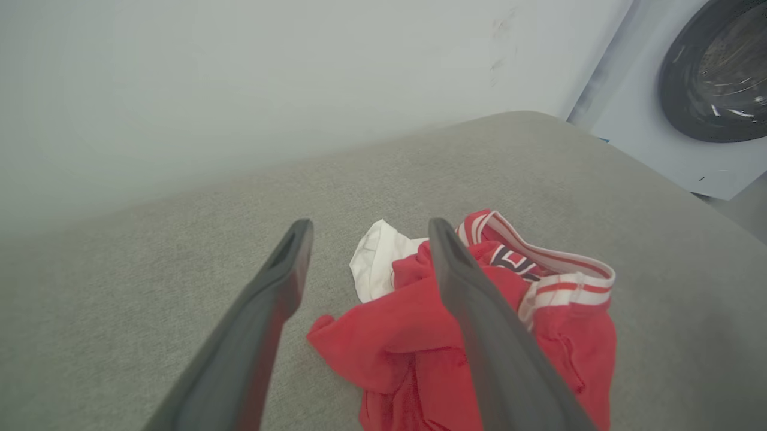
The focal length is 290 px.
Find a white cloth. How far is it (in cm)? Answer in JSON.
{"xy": [384, 246], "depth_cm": 26.5}
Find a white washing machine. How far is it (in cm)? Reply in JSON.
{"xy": [672, 102], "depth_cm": 86.8}
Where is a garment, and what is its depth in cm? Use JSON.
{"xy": [390, 346], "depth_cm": 16.7}
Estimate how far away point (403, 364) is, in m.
0.179
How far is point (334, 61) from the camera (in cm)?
50.4
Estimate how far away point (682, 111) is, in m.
0.858
